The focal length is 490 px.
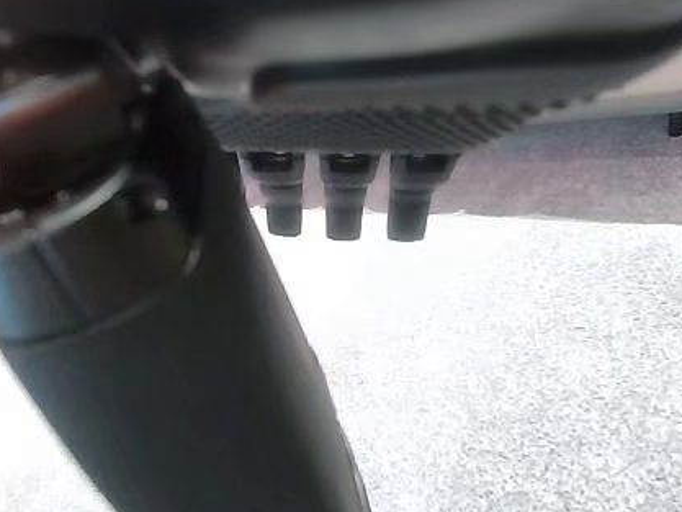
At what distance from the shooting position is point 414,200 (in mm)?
149

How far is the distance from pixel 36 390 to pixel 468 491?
1.516 ft

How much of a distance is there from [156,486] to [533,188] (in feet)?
2.272

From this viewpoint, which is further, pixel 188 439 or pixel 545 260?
pixel 545 260

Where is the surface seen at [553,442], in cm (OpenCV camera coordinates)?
(18.6, 16.4, 44.3)

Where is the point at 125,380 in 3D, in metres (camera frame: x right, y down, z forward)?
(-0.027, 0.015, 0.060)

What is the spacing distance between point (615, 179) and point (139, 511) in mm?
681

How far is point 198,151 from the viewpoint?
0.060 meters

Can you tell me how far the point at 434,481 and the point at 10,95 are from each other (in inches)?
19.51

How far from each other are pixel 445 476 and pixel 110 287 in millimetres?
479

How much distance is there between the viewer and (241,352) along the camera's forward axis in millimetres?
68

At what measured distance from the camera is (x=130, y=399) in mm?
61

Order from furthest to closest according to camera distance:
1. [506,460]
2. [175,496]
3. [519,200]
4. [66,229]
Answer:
[519,200], [506,460], [175,496], [66,229]

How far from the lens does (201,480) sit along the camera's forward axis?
2.78 inches

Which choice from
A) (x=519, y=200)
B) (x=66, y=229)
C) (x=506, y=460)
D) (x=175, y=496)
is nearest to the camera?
(x=66, y=229)

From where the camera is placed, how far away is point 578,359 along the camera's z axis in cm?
48.9

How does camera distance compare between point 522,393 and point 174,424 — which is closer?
point 174,424

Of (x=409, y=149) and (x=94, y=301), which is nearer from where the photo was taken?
(x=94, y=301)

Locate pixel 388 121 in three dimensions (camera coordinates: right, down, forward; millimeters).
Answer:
(7, -21, 79)

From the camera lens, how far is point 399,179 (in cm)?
14.0

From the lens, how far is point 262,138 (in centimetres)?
8.6

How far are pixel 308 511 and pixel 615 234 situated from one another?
58.6cm

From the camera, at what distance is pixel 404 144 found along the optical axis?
0.088m
